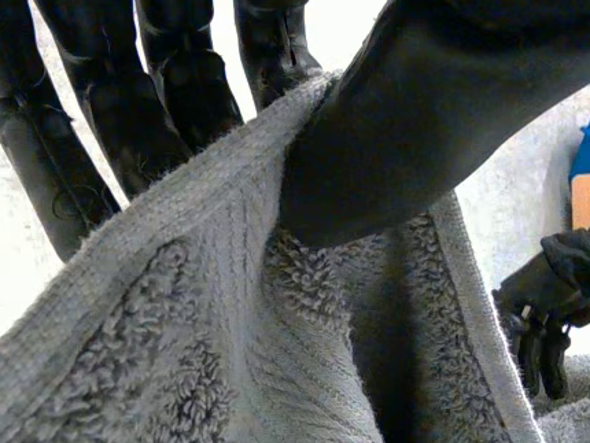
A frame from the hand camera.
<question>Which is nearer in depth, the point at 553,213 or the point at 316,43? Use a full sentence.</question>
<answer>Between the point at 316,43 and the point at 553,213, the nearer to the camera turns out to be the point at 316,43.</answer>
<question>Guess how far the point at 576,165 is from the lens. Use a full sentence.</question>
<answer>The camera depth at the point at 576,165 is 1.38 m.</answer>
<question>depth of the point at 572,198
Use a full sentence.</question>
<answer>The point at 572,198 has a depth from the camera of 1.32 m.</answer>
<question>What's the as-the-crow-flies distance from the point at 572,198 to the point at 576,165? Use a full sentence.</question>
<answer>The point at 572,198 and the point at 576,165 are 0.10 m apart.</answer>
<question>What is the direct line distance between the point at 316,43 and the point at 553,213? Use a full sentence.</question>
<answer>A string stretched from the point at 316,43 to the point at 553,213 would measure 0.82 m.</answer>
